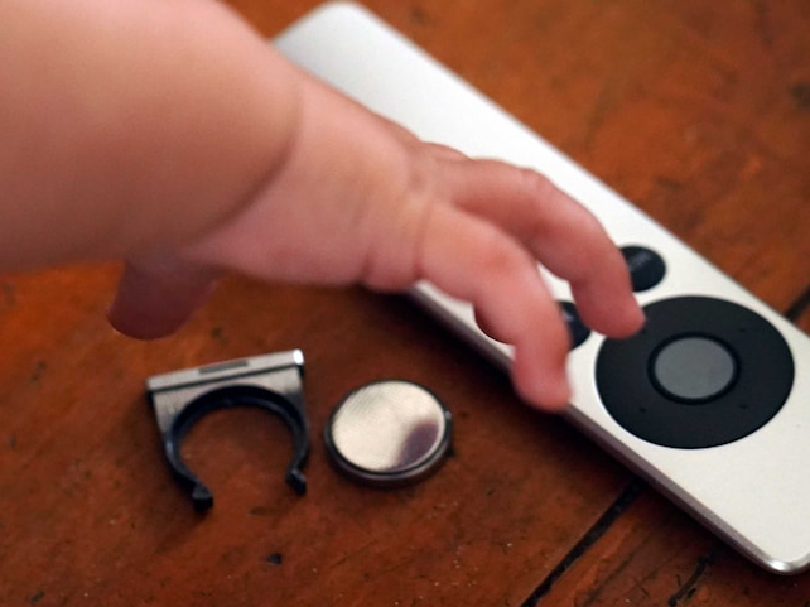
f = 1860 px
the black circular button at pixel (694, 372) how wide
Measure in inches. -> 1.2 inches
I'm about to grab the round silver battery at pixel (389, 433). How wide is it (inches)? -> 0.8 inches
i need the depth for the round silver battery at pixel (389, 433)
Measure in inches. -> 11.4 inches
